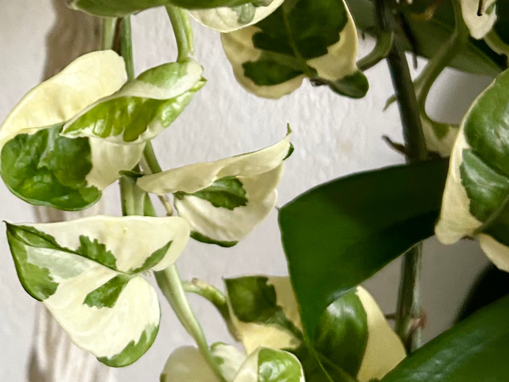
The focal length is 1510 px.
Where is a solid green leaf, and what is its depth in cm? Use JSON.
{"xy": [356, 230], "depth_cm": 51.1}
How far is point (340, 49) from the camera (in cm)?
48.8
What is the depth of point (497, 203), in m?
0.473
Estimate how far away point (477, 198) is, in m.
0.469
